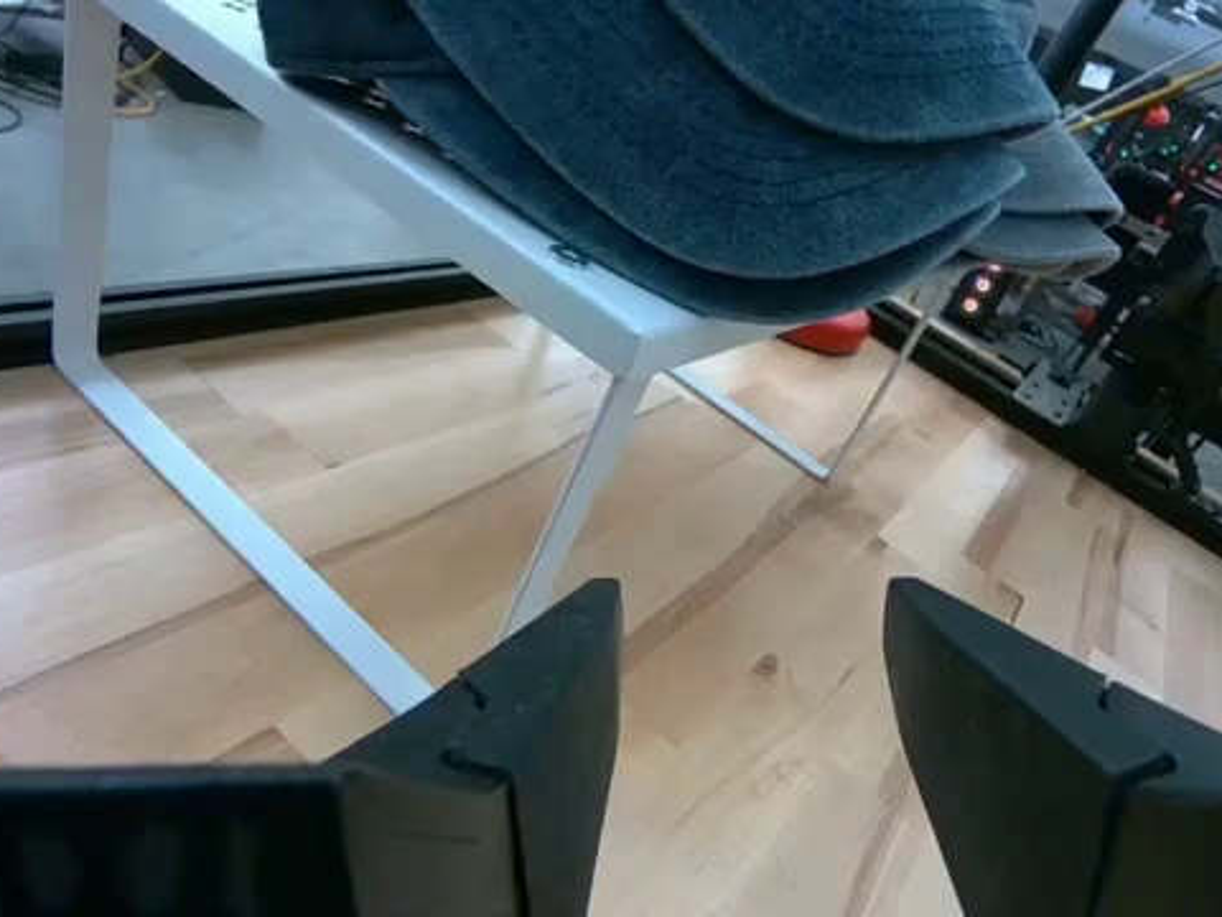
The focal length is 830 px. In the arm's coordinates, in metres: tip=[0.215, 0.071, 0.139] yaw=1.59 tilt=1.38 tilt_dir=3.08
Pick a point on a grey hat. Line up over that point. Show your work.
Grey hat: pixel (897, 72)
Spot straight below the gripper: below the picture
Error right in the picture: about 0.016 m
Error up in the picture: about 0.128 m
Picture right, in the arm's axes = (cos(yaw), sin(yaw)) = (cos(1.59), sin(1.59)) = (-0.019, 1.000)
Picture up, in the arm's axes = (-sin(yaw), cos(yaw)) = (-1.000, -0.019)
Move = error right * picture right + error up * picture up = 0.016 * (-0.019, 1.000) + 0.128 * (-1.000, -0.019) = (-0.128, 0.014) m
Target = tip + move = (0.215, 0.071) + (-0.128, 0.014) = (0.087, 0.085) m
Distance to move = sqrt((-0.128)^2 + 0.014^2) = 0.129 m
Already lined up (within 0.02 m)? 0.129 >= 0.02, so no
